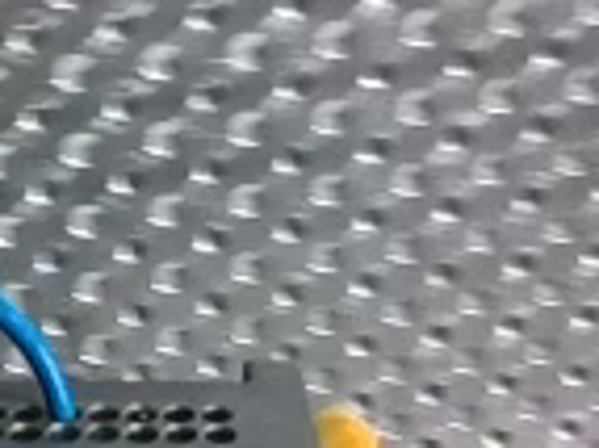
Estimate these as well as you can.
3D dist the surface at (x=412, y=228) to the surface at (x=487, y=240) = 2.2cm.
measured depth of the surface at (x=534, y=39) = 30.8cm.
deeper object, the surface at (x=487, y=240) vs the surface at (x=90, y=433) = The surface at (x=487, y=240).
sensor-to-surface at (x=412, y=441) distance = 36.8cm.
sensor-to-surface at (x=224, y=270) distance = 32.2cm.
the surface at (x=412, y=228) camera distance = 32.8cm.
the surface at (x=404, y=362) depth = 35.3cm.
